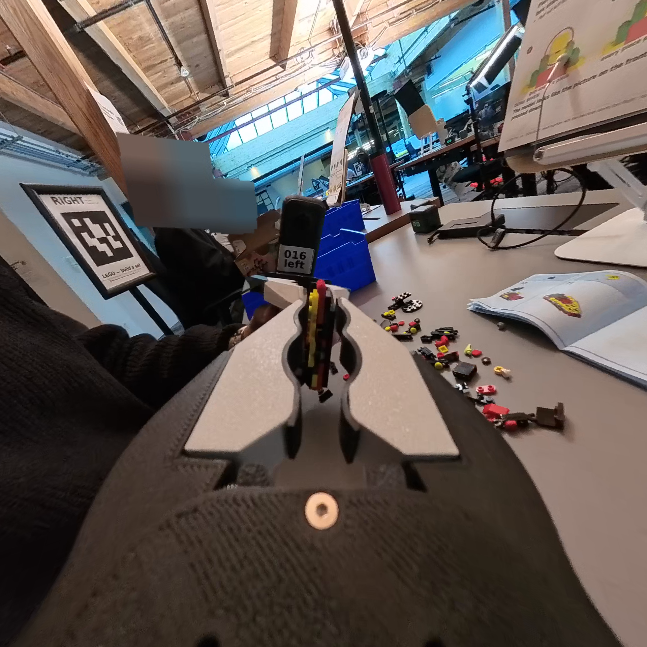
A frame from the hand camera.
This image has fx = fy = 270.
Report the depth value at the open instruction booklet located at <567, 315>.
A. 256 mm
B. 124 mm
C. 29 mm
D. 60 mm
A
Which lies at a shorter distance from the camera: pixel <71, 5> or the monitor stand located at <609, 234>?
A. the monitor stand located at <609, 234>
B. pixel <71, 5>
A
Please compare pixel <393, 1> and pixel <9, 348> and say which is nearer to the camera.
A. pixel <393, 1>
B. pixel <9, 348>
B
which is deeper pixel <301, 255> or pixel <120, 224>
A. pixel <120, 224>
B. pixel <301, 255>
A
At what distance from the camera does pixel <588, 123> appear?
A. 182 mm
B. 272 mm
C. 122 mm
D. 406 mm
B
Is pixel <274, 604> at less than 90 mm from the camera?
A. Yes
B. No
A
